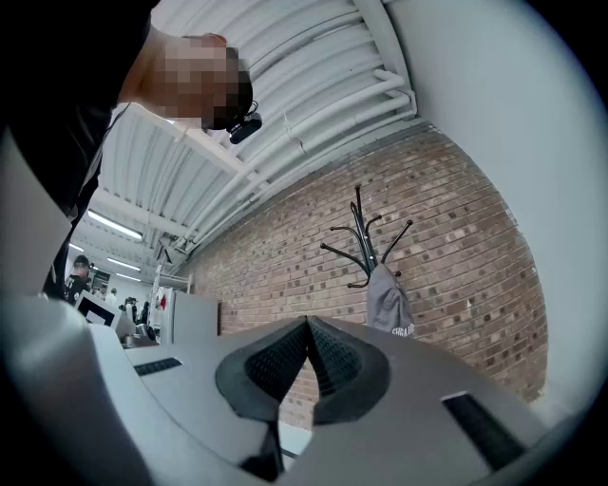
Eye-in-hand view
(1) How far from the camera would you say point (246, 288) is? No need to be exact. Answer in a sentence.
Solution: The camera is 131 centimetres from point (246, 288).
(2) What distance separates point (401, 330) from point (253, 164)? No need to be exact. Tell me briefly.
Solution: About 151 centimetres.
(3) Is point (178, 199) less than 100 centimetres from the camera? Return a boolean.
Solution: false
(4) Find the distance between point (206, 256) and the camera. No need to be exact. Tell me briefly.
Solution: Maybe 218 centimetres.
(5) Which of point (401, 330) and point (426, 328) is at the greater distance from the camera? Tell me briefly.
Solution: Farther: point (426, 328)
